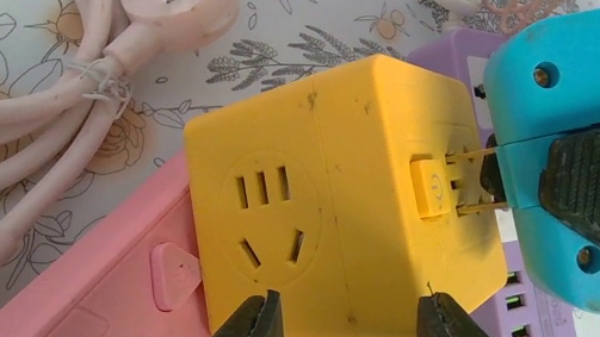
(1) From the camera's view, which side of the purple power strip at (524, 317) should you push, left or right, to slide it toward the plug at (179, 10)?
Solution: Right.
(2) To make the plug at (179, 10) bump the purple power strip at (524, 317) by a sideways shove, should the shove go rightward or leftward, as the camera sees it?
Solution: Rightward.
